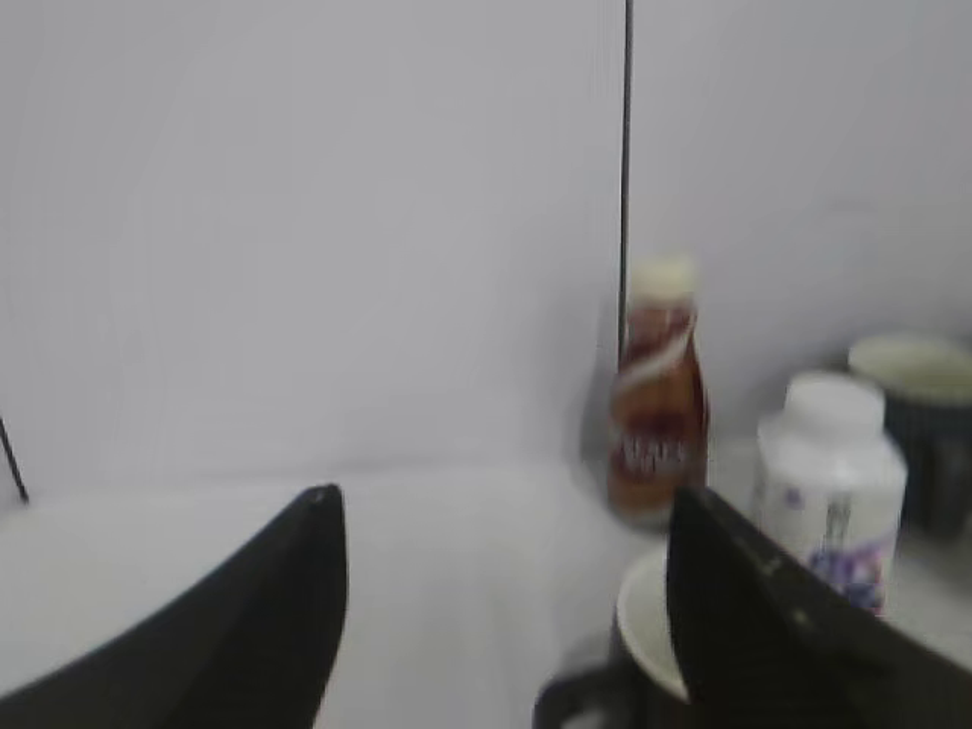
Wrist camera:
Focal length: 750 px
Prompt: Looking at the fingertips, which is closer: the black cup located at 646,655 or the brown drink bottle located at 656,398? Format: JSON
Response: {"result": "black cup"}

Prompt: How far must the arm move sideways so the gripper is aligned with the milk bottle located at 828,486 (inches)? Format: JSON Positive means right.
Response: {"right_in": 5.6}

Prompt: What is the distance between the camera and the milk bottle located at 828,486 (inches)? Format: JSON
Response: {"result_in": 12.6}

